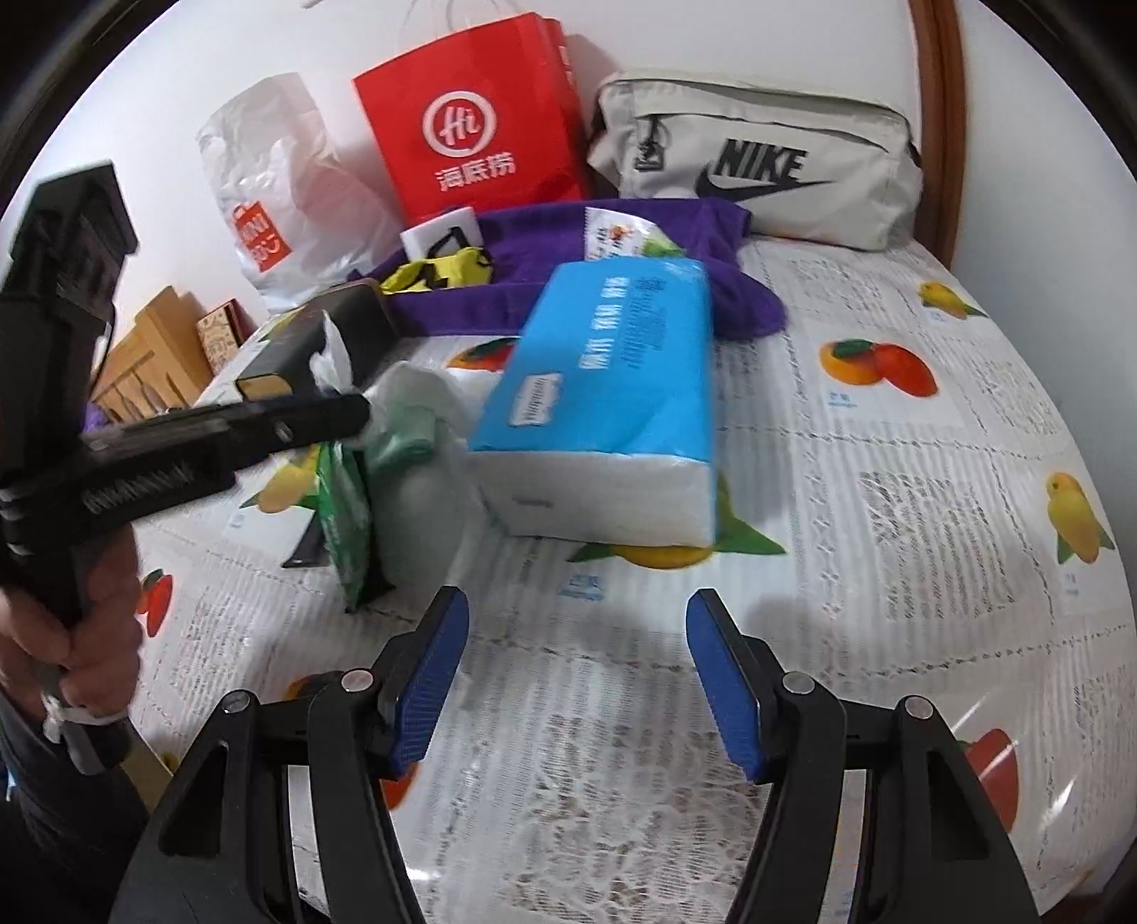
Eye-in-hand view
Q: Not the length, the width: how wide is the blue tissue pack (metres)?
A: about 0.085 meters
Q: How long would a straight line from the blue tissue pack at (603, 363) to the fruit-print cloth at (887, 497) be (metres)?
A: about 0.144 meters
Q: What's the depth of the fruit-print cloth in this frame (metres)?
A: about 0.166 meters
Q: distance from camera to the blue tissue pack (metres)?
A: about 0.163 meters
